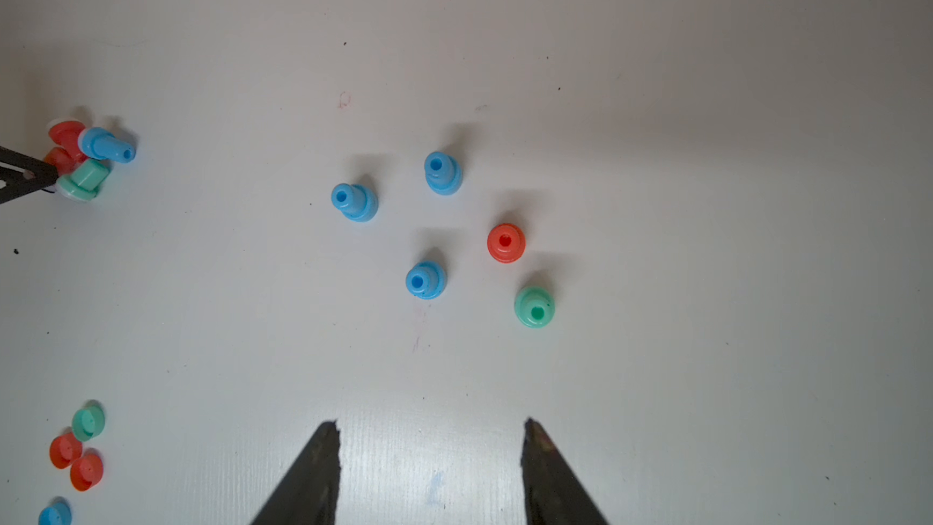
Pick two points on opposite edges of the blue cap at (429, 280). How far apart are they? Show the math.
Physical size ≈ 3.0 cm
Opposite edges: (405, 280), (446, 280)
Apparent size = 446 - 405 = 41 px
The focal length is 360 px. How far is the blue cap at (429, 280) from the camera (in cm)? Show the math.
Distance from the camera = focal length × physical size / apparent size = 360 × 3.0 / 41 = 26.3 cm
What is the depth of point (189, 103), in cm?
32.0
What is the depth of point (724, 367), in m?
0.234
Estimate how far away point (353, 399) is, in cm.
27.8
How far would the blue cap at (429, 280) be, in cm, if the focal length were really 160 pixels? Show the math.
Distance from the camera = focal length × physical size / apparent size = 160 × 3.0 / 41 = 11.7 cm
